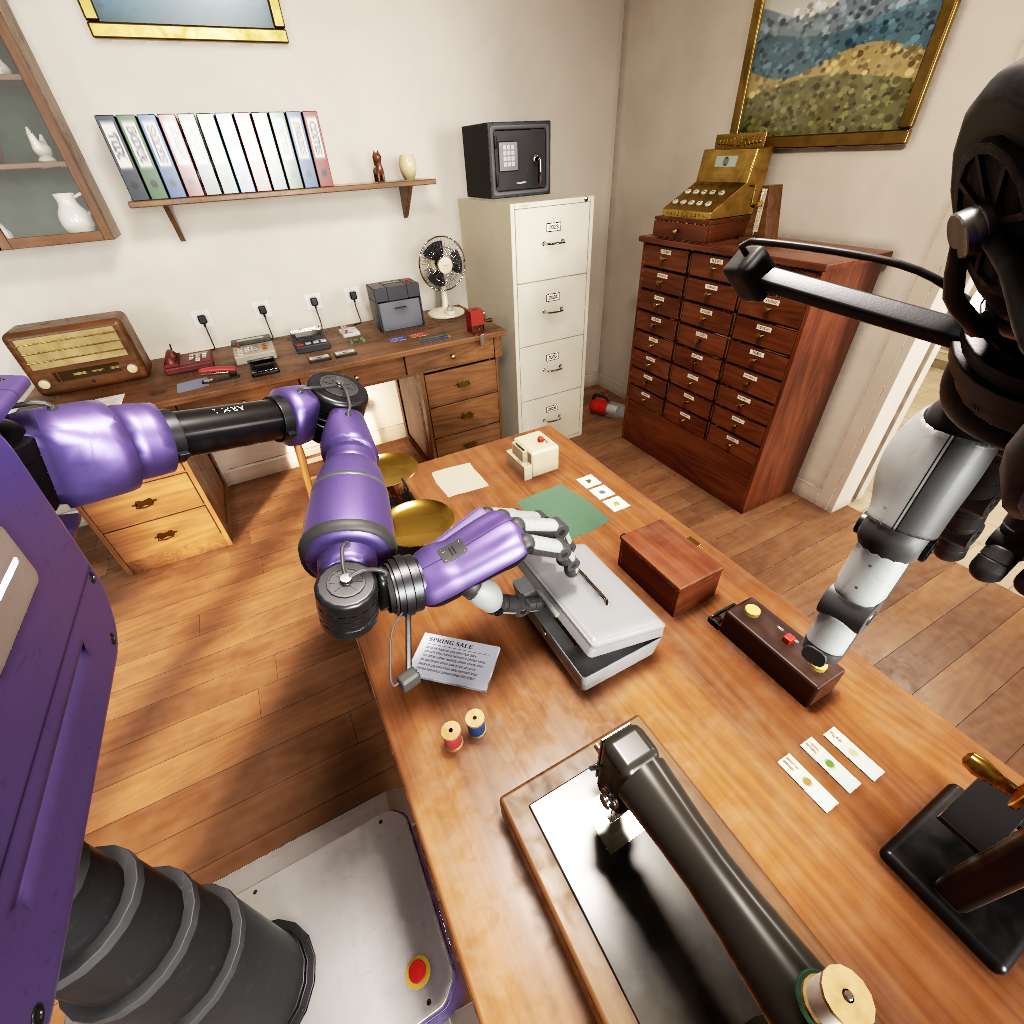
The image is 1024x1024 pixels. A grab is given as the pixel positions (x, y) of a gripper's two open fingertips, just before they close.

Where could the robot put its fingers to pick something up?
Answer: [[462, 720], [491, 735]]

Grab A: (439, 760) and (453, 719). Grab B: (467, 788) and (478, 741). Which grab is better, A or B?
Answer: A

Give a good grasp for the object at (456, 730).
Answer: [[436, 744], [469, 745]]

